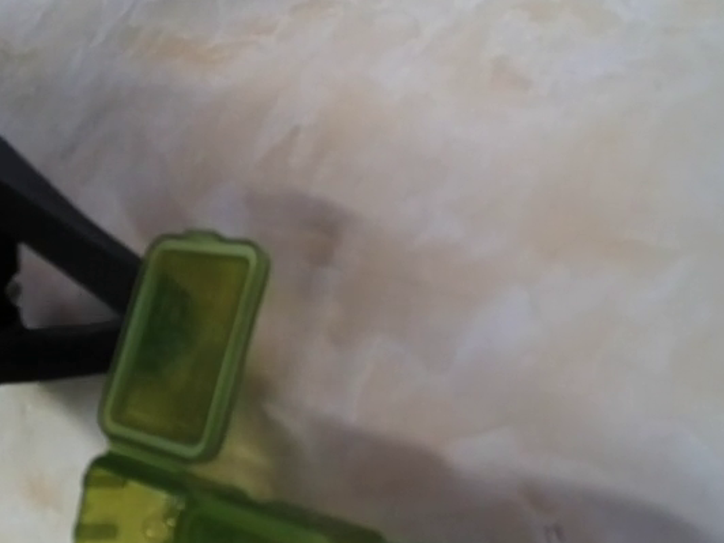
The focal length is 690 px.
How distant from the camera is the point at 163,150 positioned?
18.8 centimetres

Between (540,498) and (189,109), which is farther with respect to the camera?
(189,109)

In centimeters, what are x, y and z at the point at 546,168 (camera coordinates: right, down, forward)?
(3.5, -2.0, 12.8)

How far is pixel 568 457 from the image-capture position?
10.6 centimetres

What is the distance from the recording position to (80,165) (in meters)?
0.207

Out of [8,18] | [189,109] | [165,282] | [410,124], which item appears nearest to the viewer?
[165,282]

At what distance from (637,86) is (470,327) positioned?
56 millimetres

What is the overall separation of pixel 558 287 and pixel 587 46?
52mm

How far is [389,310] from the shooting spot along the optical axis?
13.3cm

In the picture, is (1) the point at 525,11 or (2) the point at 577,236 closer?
(2) the point at 577,236

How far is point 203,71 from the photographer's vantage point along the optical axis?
19.3 centimetres

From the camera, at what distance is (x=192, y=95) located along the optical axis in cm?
19.1

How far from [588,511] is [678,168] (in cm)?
6.1

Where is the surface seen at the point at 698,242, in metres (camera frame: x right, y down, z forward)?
(0.056, -0.005, 0.109)

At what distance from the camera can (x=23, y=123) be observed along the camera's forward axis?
0.239 m

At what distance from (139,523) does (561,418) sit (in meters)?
0.073

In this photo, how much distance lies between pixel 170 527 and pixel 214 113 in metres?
0.114

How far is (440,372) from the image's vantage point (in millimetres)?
123

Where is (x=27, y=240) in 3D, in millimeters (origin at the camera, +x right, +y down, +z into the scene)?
(-77, -7, 151)

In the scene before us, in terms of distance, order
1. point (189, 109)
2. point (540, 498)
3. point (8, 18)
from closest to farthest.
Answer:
point (540, 498) → point (189, 109) → point (8, 18)

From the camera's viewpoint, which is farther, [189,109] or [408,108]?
[189,109]

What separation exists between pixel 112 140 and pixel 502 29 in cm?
12.2

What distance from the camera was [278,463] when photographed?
13.2 cm
